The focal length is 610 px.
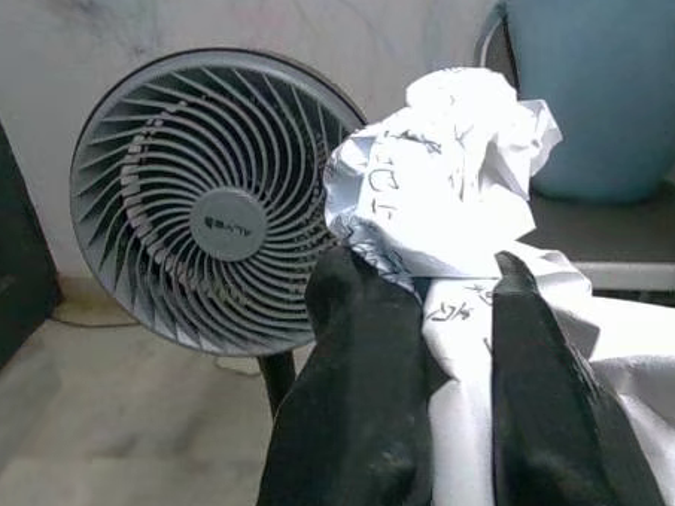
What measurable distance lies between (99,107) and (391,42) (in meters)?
0.791

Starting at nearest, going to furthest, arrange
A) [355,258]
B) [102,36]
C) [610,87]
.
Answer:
1. [355,258]
2. [610,87]
3. [102,36]

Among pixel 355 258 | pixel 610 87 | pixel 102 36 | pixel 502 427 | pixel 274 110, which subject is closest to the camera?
pixel 502 427

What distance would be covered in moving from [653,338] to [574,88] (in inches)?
38.68

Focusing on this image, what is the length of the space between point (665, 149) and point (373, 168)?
105.3cm

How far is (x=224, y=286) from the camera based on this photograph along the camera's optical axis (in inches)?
20.47

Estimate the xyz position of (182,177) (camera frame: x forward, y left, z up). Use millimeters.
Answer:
(486, 122, 59)

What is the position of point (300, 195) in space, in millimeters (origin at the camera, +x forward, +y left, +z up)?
(484, 30, 45)

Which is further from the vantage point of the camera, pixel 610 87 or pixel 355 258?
pixel 610 87

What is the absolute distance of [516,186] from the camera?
0.106 metres

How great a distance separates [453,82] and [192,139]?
38.8 centimetres

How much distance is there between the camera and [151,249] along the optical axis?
20.09 inches

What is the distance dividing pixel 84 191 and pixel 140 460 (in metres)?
0.769

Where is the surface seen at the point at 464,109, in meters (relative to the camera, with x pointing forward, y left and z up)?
(0.101, -0.021, 0.024)

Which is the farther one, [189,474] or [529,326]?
[189,474]

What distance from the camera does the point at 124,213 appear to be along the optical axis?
1.629 ft

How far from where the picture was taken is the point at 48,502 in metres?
1.055

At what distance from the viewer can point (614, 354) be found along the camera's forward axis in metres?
0.085

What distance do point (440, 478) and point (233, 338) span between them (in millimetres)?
481

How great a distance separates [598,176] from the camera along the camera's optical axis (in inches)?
38.92

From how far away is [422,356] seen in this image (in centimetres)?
6.6

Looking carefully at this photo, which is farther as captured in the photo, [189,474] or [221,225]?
[189,474]

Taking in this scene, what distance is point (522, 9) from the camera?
0.982 metres
